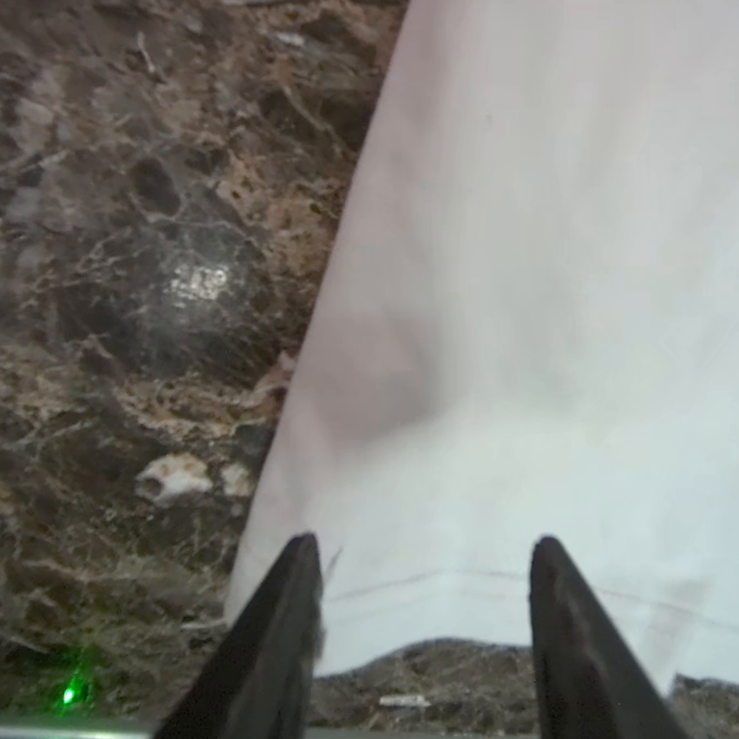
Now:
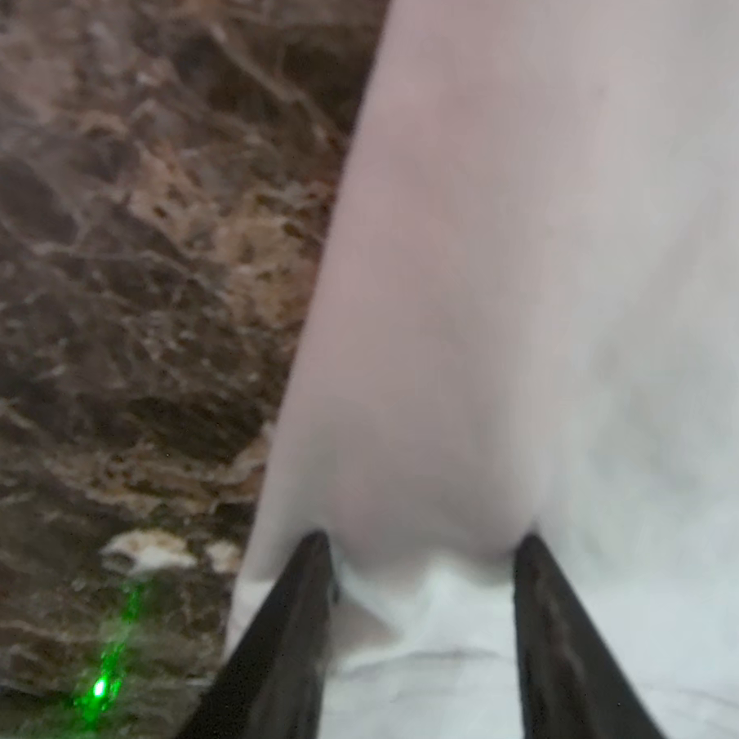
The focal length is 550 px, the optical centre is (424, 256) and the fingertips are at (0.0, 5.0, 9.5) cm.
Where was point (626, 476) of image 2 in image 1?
[522, 379]
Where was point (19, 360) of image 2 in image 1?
[116, 301]
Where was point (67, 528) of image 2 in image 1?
[114, 454]
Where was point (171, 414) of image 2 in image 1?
[216, 346]
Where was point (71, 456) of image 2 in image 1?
[134, 384]
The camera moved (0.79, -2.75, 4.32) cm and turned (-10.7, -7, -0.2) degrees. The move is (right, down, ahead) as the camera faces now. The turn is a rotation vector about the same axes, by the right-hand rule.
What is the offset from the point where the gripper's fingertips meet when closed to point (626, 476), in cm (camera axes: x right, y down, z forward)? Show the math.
Match in image 1: (522, 379)
Lens distortion: small
With the camera's turn undone = (522, 379) rotated by (10.7, 7, 0.2) degrees = (590, 277)
Disparity in y = 277 - 476 = -199 px
Pixels from centre = 277 - 256 = 21 px
Depth = (focal length * move down - pixels from centre * move ahead) / disparity = (550 * (-2.75) - 21 * 4.32) / (-199) = (-1512.5 - 90.72) / (-199) = -1603.22 / (-199) = 8.1 cm
Right of the camera ~ 3.0 cm
Down from the camera ~ 3.0 cm
From the fingertips = (right, down, depth) - fingertips = (3.0, 3.0, 8.1) - (0.0, 5.0, 9.5) = (3.0, -2.0, -1.4) cm
Between the fingers? no
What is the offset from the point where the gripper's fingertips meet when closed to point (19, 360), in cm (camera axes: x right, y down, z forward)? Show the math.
Match in image 1: (116, 301)
Lens distortion: small
With the camera's turn undone = (116, 301) rotated by (10.7, 7, 0.2) degrees = (199, 197)
Disparity in x = 199 - 19 = 180 px
Pixels from centre = 199 - 424 = -225 px
Depth = (focal length * move right - pixels from centre * move ahead) / disparity = (550 * 0.79 - (-225) * 4.32) / 180 = (434.5 - (-972)) / 180 = 1406.5 / 180 = 7.8 cm
Right of the camera = (x - centre x) * depth / focal length = (19 - 424) * 7.8 / 550 = -5.7 cm
Down from the camera = (y - centre y) * depth / focal length = (360 - 256) * 7.8 / 550 = 1.5 cm
From the fingertips = (right, down, depth) - fingertips = (-5.7, 1.5, 7.8) - (0.0, 5.0, 9.5) = (-5.7, -3.5, -1.7) cm
Between the fingers? no
